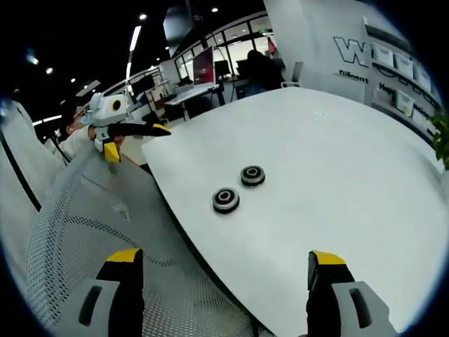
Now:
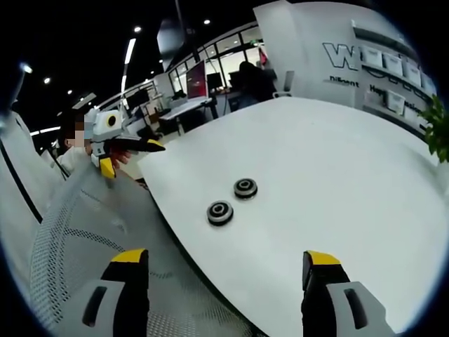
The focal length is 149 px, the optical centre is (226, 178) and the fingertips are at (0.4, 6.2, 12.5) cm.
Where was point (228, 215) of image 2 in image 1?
[234, 203]
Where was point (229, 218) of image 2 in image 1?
[235, 206]
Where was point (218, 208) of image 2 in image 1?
[224, 195]
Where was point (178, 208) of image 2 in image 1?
[182, 194]
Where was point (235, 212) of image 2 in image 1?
[241, 200]
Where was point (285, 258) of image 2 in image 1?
[291, 252]
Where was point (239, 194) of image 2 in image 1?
[246, 182]
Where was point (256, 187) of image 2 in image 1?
[264, 175]
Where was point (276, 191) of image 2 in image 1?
[283, 180]
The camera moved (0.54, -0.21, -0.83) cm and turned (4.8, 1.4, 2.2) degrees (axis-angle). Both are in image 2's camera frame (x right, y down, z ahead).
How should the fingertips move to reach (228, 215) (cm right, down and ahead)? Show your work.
In image 1: (234, 203)
Lens distortion: small
Without the rotation = (234, 203) rotated by (-4.8, -1.4, -2.2) degrees = (232, 216)
Disparity in x = 232 - 228 = 4 px, too small to triangulate
Estimated depth: about 22.6 cm
Right of the camera = (x - centre x) * depth / focal length = (228 - 226) * 22.6 / 149 = 0.3 cm
Down from the camera = (y - centre y) * depth / focal length = (215 - 178) * 22.6 / 149 = 5.6 cm
From the fingertips = (right, down, depth) - fingertips = (0.3, 5.6, 22.6) - (0.4, 6.2, 12.5) = (-0.1, -0.6, 10.1) cm
If I closed now, would that point be between the fingertips? no
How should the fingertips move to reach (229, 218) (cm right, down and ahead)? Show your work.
In image 1: (235, 206)
Lens distortion: small
Without the rotation = (235, 206) rotated by (-4.8, -1.4, -2.2) degrees = (233, 219)
Disparity in x = 233 - 229 = 4 px, too small to triangulate
Estimated depth: about 23.1 cm
Right of the camera = (x - centre x) * depth / focal length = (229 - 226) * 23.1 / 149 = 0.5 cm
Down from the camera = (y - centre y) * depth / focal length = (218 - 178) * 23.1 / 149 = 6.2 cm
From the fingertips = (right, down, depth) - fingertips = (0.5, 6.2, 23.1) - (0.4, 6.2, 12.5) = (0.1, 0.0, 10.6) cm
If I closed now, would that point be between the fingertips? no
